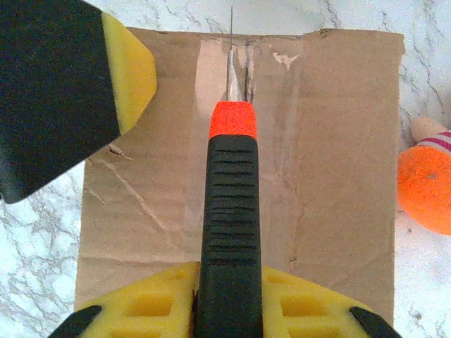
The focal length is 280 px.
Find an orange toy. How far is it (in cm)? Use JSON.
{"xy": [425, 163], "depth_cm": 22.5}
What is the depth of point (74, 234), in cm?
28.2
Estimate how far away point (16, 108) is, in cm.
6.8
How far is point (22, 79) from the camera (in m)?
0.067
